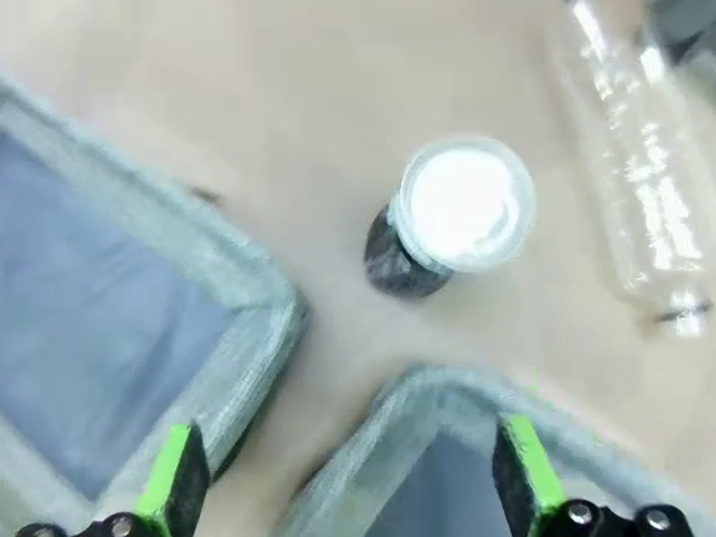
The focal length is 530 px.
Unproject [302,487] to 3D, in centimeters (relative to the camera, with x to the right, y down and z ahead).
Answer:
(-3.3, 13.2, 30.3)

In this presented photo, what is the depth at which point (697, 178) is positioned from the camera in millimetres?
354

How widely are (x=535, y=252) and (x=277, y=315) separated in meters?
0.189

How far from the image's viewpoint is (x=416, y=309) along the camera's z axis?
325mm

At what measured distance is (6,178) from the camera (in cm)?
31.4

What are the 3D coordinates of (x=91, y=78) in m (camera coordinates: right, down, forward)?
(-0.192, -0.141, 0.340)

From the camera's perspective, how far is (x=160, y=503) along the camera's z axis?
105 millimetres

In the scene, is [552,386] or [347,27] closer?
[552,386]

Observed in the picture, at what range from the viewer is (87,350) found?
0.994 ft

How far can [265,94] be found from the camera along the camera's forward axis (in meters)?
0.343

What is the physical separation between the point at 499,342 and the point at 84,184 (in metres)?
0.283

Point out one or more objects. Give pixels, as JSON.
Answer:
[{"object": "clear plastic bottle", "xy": [637, 194]}]

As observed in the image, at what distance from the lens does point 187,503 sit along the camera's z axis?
0.394 ft

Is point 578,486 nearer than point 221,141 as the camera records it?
Yes

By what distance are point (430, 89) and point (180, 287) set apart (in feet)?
0.691

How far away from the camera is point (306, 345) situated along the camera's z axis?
1.043 ft

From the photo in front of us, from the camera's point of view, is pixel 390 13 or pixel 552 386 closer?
pixel 552 386

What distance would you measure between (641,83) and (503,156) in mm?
251
